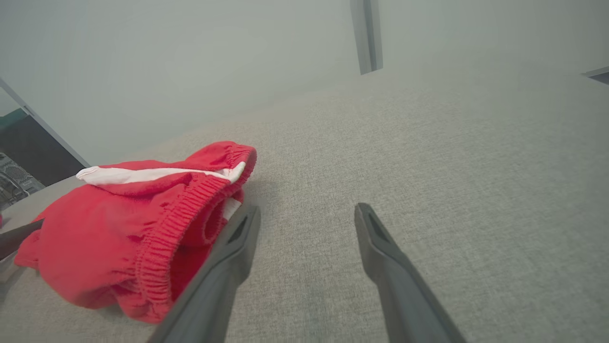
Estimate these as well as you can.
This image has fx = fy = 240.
Estimate depth: the garment at <119, 228>. Report lengths in cm.
Answer: 13.1
Find the real distance, not the image one, between the spot at pixel <497, 220> and the spot at pixel <212, 96>. Report lengths in cm.
Answer: 67.1
The spot at pixel <361, 296> is how far from the camera (cm)?
Answer: 13.0
Does the spot at pixel <133, 114> lie farther from the camera than the spot at pixel <329, 178>? (Y/N)
Answer: Y
Give me the range from the camera to the spot at pixel <318, 158>. Report lengths in cm.
Answer: 22.3
What distance separates the spot at pixel <497, 220> from the camera (cm)?
Answer: 13.6
How far is the spot at pixel <133, 114> away from the garment at <119, 228> (cm)?
Answer: 68.0
Camera distance of the spot at pixel <212, 96> (cm)?
Answer: 64.9
